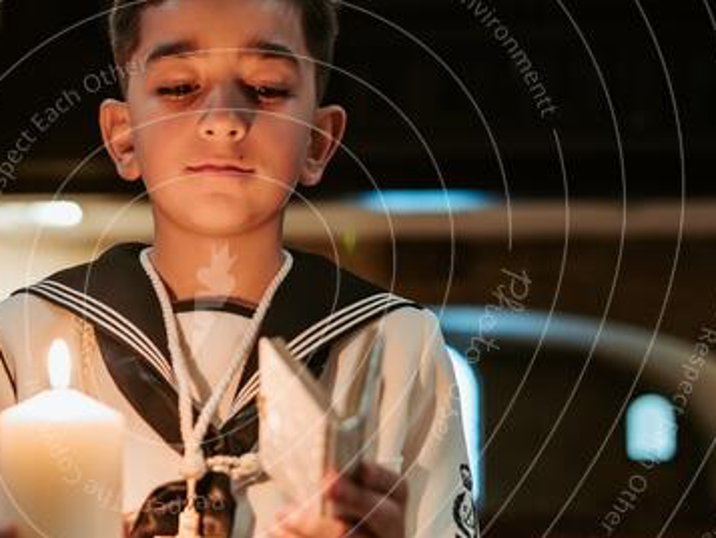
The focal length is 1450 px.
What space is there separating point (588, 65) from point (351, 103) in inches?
81.0

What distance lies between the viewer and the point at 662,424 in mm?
11480

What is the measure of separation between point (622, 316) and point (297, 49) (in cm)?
823

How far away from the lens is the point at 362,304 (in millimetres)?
1307

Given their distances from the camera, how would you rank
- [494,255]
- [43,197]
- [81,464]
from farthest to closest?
[494,255] > [43,197] > [81,464]

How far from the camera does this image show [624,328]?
9649 mm

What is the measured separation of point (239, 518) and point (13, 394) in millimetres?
225

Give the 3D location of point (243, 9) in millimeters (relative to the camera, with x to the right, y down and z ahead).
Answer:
(-102, -229, 1294)

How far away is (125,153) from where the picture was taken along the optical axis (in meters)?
1.36

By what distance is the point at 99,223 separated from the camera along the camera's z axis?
5.06 ft

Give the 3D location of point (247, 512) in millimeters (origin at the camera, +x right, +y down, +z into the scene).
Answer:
(-95, 210, 1237)

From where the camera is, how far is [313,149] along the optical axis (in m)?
1.35

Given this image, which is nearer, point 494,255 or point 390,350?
point 390,350

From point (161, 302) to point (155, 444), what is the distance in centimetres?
13

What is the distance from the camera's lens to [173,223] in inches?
53.0

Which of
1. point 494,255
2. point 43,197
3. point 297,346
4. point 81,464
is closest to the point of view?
point 81,464

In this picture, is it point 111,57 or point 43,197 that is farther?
point 43,197

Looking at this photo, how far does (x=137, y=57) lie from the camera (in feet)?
4.38

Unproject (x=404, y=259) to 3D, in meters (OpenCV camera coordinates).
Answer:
(0.34, -0.06, 11.01)

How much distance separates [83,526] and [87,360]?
369 mm

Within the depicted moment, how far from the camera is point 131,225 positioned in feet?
4.85

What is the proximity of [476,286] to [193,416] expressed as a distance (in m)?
8.16
